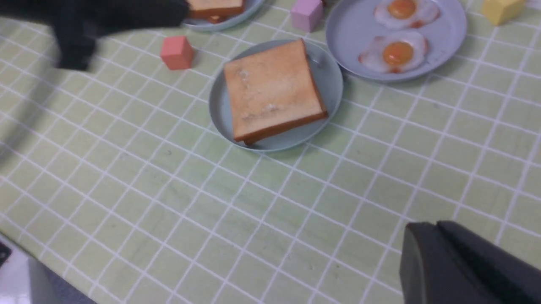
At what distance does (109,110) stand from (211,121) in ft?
0.604

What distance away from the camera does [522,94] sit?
1.543 ft

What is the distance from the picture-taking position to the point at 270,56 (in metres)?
0.519

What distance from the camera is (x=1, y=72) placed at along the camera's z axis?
2.383 ft

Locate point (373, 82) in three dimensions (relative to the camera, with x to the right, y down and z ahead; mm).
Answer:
(130, -104, 527)

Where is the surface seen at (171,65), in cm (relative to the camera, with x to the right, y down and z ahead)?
(-17.1, -15.0, 61.4)

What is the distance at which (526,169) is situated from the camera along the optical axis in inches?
16.92

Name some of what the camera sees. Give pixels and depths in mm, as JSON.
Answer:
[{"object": "plate", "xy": [331, 82], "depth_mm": 534}]

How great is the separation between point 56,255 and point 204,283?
0.221 m

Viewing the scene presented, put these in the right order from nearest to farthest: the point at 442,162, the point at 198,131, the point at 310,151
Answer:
the point at 442,162 < the point at 310,151 < the point at 198,131

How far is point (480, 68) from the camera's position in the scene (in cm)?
50.0

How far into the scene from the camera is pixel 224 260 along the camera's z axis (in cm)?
46.2

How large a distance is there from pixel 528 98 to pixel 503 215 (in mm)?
156

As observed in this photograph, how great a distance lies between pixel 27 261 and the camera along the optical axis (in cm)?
50.8

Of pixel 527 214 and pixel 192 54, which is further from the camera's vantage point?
pixel 192 54

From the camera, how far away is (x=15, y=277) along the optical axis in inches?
19.61

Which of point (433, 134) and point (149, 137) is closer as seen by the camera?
point (433, 134)

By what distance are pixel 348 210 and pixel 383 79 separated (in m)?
0.181
